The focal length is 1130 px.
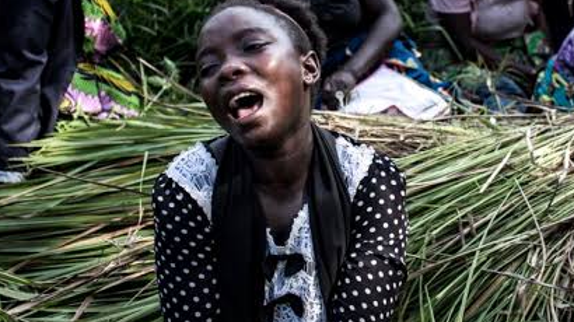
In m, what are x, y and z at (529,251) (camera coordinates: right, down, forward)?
(0.59, 0.22, 2.78)

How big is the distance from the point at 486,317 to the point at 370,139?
84 cm

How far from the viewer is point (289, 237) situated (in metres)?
2.29

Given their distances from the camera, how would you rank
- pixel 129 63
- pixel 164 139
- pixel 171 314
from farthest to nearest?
pixel 129 63 → pixel 164 139 → pixel 171 314

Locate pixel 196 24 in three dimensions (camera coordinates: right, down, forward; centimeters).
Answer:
(-36, -55, 453)

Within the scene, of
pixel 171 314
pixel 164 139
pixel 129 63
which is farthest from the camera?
pixel 129 63

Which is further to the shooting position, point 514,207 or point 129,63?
point 129,63

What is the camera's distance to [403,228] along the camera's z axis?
2.34 meters

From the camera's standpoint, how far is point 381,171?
7.72ft

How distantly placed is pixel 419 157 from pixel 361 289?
0.97 meters

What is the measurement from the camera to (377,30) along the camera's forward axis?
4.31 metres

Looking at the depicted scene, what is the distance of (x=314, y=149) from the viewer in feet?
7.74

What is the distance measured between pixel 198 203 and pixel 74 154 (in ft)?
4.10

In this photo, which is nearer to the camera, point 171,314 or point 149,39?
point 171,314

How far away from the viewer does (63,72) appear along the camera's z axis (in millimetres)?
3580

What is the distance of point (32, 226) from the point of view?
3.12 m

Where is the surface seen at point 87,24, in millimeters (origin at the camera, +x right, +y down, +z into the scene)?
(-702, -480, 3975)

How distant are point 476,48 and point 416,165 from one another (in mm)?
1919

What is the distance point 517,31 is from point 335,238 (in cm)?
298

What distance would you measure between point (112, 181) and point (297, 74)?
1.10 m

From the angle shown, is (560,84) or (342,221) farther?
(560,84)

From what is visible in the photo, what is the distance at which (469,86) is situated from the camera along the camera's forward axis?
4518 mm

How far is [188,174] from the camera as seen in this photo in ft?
7.51
